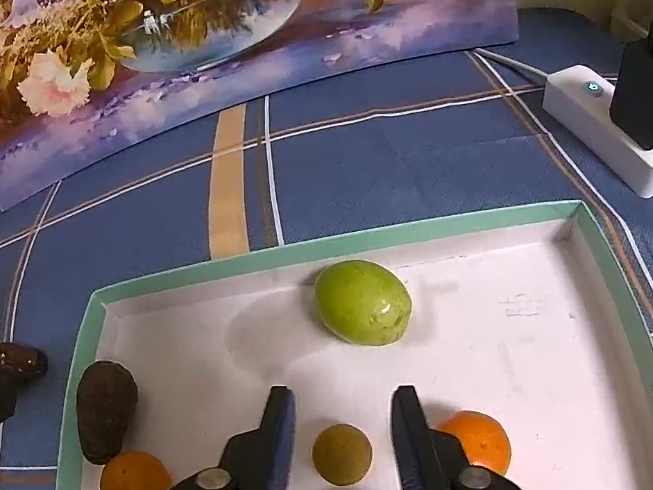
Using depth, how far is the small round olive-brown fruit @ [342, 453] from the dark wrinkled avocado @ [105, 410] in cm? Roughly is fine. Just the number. 12
